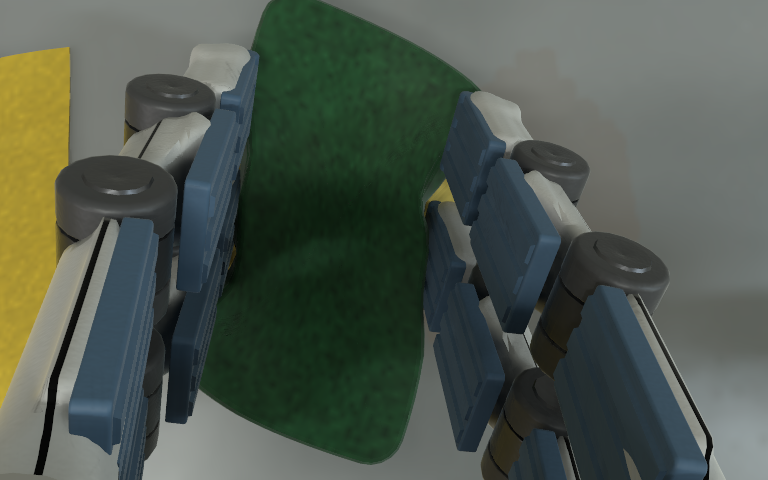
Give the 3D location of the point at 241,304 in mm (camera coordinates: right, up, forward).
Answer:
(-31, -14, 156)

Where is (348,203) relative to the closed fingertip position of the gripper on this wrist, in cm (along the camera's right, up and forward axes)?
(0.0, 0.2, 1.5)

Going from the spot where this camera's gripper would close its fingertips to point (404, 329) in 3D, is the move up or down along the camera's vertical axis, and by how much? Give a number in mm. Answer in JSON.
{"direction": "down", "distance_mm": 27}

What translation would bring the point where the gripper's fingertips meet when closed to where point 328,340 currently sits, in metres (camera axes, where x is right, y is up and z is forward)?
(-0.004, -0.029, 0.013)

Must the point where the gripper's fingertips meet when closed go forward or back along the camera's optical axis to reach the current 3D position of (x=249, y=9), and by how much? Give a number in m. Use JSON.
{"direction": "forward", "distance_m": 0.070}

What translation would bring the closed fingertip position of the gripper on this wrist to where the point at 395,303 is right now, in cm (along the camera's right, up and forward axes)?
(1.1, -2.1, 1.4)

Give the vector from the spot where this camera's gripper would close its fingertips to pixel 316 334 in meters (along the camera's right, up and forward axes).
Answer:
(-0.007, -0.028, 0.012)

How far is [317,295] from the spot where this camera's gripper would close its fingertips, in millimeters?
24

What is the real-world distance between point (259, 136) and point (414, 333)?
0.056m

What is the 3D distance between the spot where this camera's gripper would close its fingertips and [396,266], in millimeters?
21

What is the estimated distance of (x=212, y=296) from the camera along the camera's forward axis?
0.125 metres

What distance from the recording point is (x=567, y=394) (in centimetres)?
9.9

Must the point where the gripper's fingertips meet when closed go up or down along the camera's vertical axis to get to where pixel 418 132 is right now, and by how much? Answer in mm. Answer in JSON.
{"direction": "up", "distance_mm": 19}

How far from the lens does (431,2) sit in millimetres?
230

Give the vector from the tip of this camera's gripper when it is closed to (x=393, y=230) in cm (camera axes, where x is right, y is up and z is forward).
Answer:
(1.0, -0.4, 1.4)

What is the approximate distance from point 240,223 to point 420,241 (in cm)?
4.0

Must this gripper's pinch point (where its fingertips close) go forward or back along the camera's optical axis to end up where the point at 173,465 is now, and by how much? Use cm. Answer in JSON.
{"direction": "forward", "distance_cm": 5.7}

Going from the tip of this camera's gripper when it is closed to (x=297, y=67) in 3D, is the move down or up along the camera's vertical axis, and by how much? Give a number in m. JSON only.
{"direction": "up", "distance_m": 0.034}

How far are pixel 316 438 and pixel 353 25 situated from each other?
3.77 inches

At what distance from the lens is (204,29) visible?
0.216 metres
